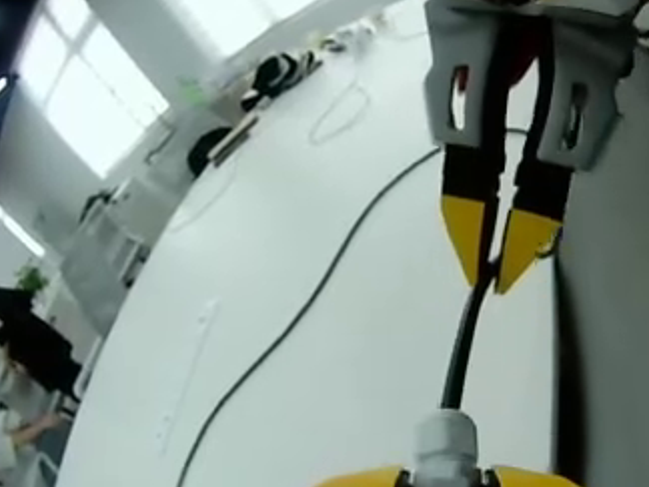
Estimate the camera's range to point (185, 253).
1064 mm.
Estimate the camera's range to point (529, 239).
157 mm.
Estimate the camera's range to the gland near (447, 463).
103 mm.
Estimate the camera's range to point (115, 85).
3224 mm.
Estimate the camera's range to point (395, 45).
1173 mm.
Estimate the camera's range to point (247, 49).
2595 mm.
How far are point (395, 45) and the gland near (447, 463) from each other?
1267 mm.
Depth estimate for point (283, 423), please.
462 mm.
